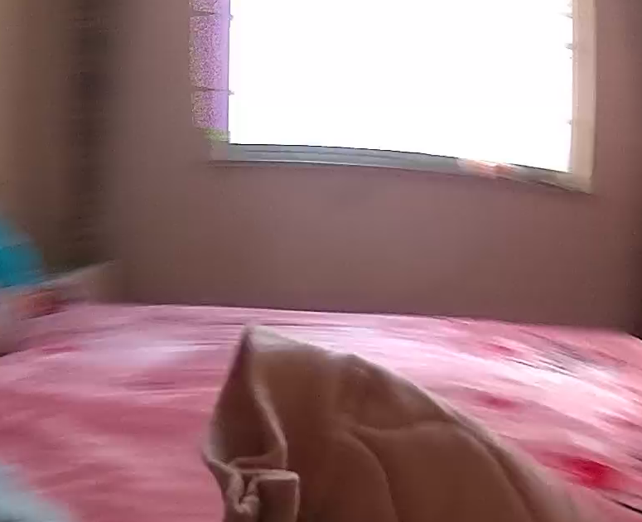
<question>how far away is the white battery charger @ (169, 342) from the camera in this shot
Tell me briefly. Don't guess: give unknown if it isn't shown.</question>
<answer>unknown</answer>
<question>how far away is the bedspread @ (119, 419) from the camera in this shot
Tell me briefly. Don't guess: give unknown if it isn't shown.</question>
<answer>Around 2.4 feet.</answer>
